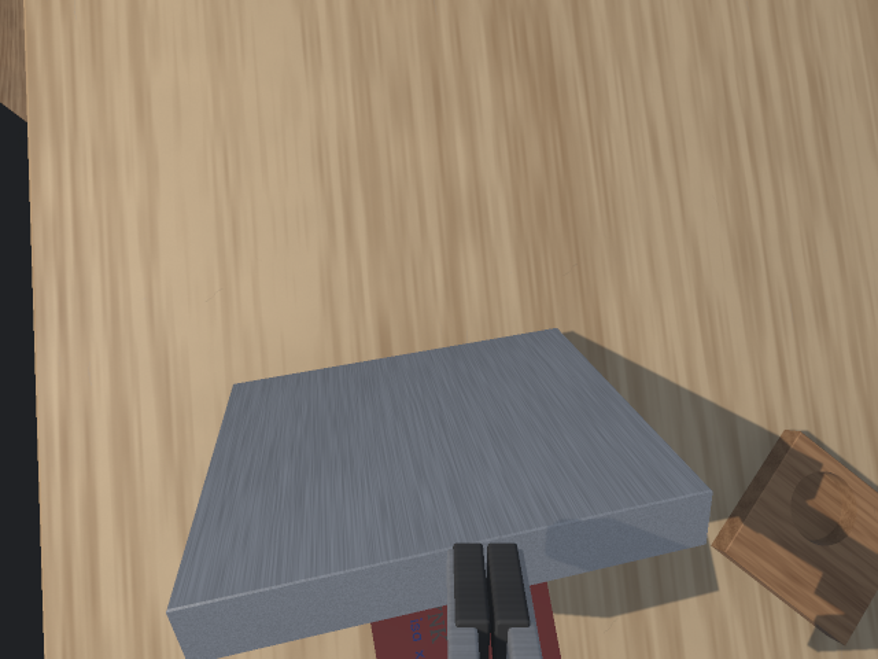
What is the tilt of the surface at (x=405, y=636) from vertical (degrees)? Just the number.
90
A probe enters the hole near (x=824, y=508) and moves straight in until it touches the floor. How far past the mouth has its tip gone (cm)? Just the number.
1
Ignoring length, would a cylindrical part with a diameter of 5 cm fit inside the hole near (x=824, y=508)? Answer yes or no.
no
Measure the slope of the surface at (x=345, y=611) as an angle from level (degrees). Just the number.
29
